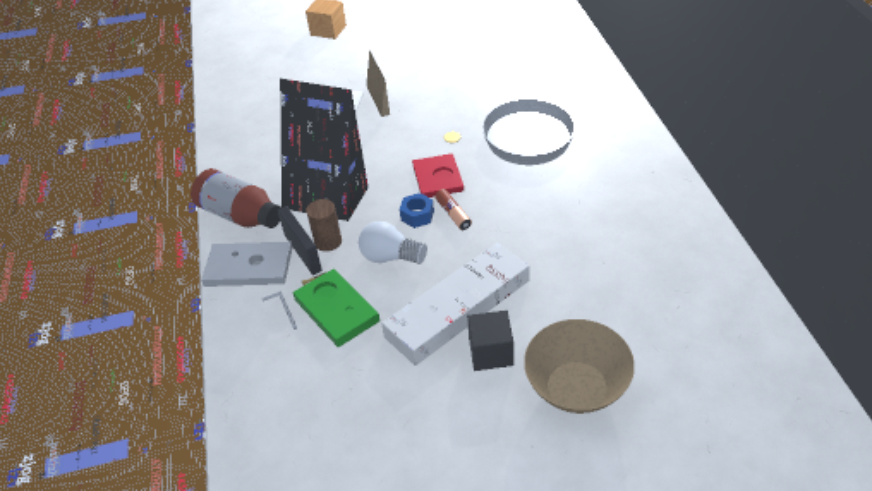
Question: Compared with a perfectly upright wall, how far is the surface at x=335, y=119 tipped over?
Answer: 23°.

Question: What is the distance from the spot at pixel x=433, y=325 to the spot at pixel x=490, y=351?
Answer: 3 inches.

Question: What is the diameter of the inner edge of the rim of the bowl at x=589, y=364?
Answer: 4 inches.

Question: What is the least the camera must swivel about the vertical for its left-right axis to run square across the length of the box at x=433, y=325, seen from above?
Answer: 54°.

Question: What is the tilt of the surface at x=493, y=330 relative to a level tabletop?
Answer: 0°.

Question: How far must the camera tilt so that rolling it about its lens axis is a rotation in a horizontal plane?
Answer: 44°.

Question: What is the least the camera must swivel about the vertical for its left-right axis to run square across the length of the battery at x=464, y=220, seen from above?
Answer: 23°.

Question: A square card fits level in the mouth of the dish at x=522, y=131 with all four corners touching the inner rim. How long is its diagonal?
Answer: 5 inches.

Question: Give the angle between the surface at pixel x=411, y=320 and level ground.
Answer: 0°.

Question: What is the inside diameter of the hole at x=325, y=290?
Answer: 1 inch.

